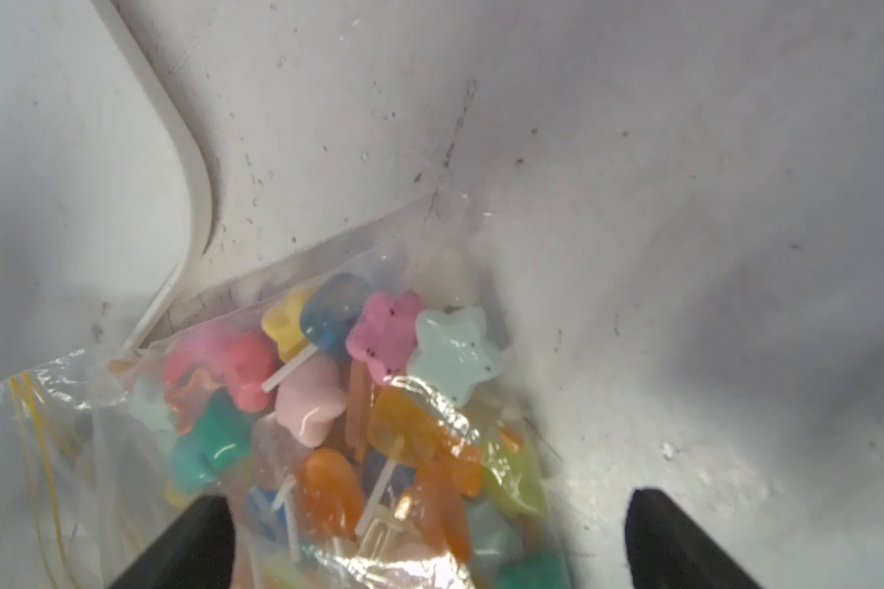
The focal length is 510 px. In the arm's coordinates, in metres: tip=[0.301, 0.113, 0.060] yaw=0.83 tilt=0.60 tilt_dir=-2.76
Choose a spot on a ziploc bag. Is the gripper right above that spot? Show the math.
Ziploc bag: pixel (329, 406)
Where the gripper would land: (521, 405)
Gap right in the picture ≈ -0.049 m
Gap up in the picture ≈ -0.006 m
Picture right, in the arm's axes = (cos(yaw), sin(yaw)) = (cos(0.83), sin(0.83)) = (0.675, 0.738)
Picture up, in the arm's axes = (-sin(yaw), cos(yaw)) = (-0.738, 0.675)
Move = gap right * picture right + gap up * picture up = -0.049 * (0.675, 0.738) + (-0.006) * (-0.738, 0.675) = (-0.029, -0.040) m
Target = tip + move = (0.301, 0.113) + (-0.029, -0.040) = (0.272, 0.073) m
Distance to move = sqrt((-0.029)^2 + (-0.040)^2) = 0.049 m
Lined up (within 0.02 m)? 0.049 >= 0.02, so no
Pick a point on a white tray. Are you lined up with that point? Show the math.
White tray: pixel (23, 193)
Where the gripper would land: (521, 405)
Gap right in the picture ≈ -0.257 m
Gap up in the picture ≈ 0.033 m
Picture right, in the arm's axes = (cos(yaw), sin(yaw)) = (cos(0.83), sin(0.83)) = (0.675, 0.738)
Picture up, in the arm's axes = (-sin(yaw), cos(yaw)) = (-0.738, 0.675)
Move = gap right * picture right + gap up * picture up = -0.257 * (0.675, 0.738) + 0.033 * (-0.738, 0.675) = (-0.198, -0.167) m
Target = tip + move = (0.301, 0.113) + (-0.198, -0.167) = (0.103, -0.054) m
Distance to move = sqrt((-0.198)^2 + (-0.167)^2) = 0.259 m
Lined up (within 0.02 m)? 0.259 >= 0.02, so no
